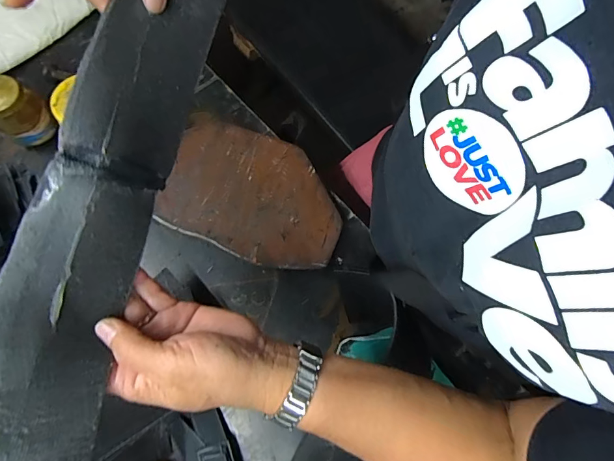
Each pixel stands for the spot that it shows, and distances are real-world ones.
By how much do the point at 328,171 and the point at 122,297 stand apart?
0.491 metres

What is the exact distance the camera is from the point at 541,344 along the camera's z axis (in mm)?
207

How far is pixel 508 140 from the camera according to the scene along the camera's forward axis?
0.209 meters

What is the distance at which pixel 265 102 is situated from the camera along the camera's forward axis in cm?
127.4

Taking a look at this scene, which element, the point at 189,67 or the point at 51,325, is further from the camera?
the point at 189,67

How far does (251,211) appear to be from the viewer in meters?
0.512

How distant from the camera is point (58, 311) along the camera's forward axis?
0.806 feet

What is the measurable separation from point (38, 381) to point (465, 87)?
30.0 cm

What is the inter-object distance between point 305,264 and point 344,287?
0.062 meters

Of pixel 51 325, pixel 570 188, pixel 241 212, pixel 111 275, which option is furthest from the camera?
pixel 241 212

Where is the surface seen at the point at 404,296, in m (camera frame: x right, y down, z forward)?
(0.092, 0.061, 0.369)

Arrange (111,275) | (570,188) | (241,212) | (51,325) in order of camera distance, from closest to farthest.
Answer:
(570,188), (51,325), (111,275), (241,212)

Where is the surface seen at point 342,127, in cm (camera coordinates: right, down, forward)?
(7.4, -22.0, 79.5)

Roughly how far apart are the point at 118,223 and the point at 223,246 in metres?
0.235

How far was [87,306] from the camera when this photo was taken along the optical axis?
258 mm

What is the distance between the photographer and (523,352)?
223 millimetres

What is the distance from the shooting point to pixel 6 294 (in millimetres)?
234

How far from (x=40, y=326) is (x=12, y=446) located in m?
0.062

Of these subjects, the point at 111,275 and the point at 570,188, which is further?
the point at 111,275

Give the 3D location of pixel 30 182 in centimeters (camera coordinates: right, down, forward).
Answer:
(-38.1, -6.8, 52.4)

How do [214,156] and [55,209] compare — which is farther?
[214,156]

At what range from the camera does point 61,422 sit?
23.0cm

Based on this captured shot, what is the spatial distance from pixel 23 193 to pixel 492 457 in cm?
59.7
